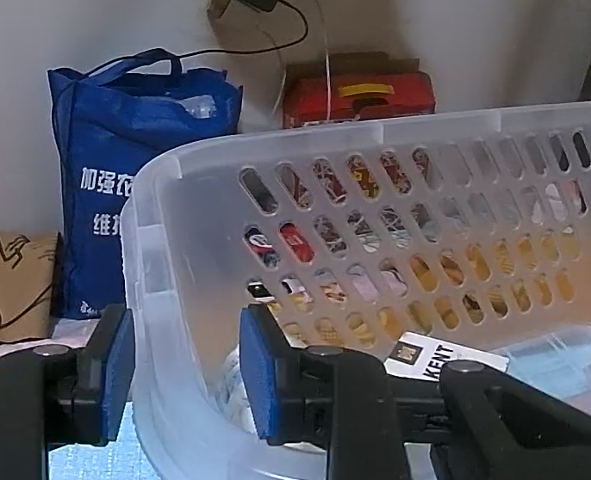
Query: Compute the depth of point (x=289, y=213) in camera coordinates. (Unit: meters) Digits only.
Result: 0.281
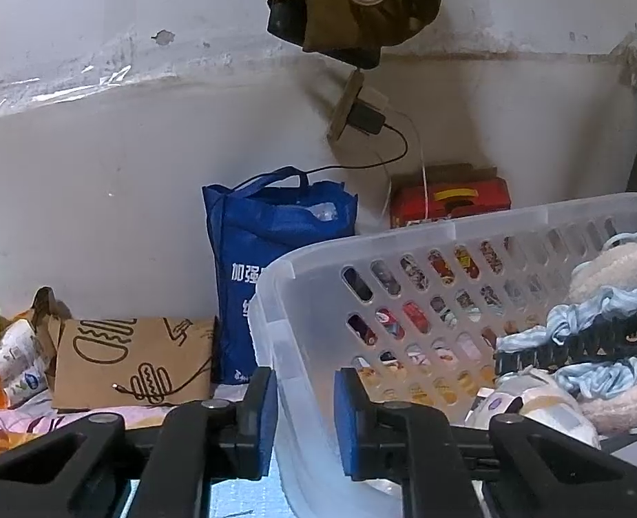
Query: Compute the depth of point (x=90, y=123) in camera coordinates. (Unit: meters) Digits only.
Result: 0.847
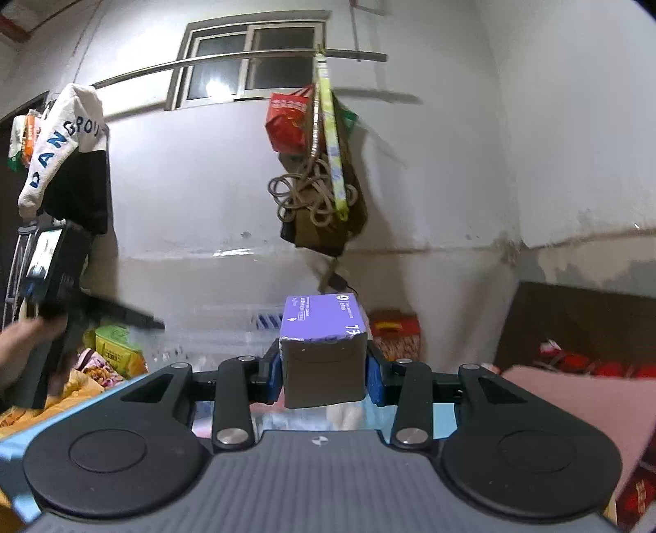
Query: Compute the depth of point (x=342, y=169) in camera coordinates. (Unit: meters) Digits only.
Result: 0.904
